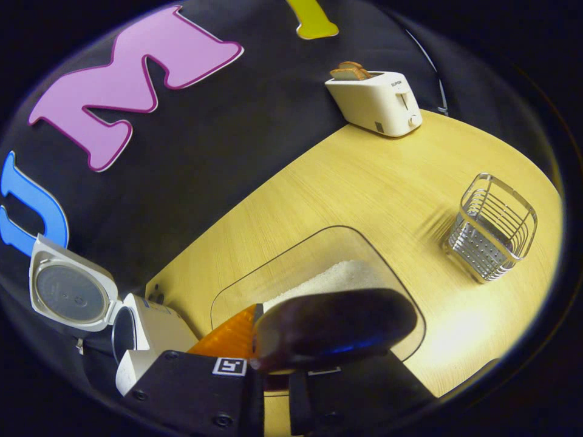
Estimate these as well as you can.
Prompt: Quick check: how far is point (316,260) from point (339,92) in cm? Round it. Format: JSON
Response: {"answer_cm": 44}

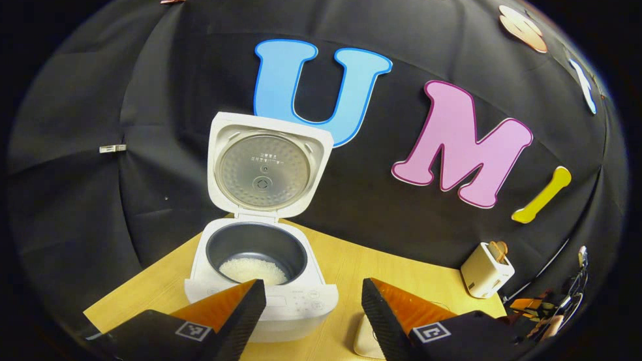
Prompt: Quick check: how far is point (267,82) from point (379,44) in cm? Round it. Format: JSON
Response: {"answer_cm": 30}

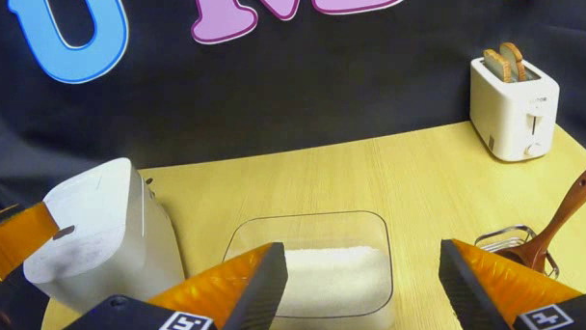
Prompt: Quick check: how far is point (471,208) from point (95,34) in cm? Round it. Format: JSON
Response: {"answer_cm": 73}

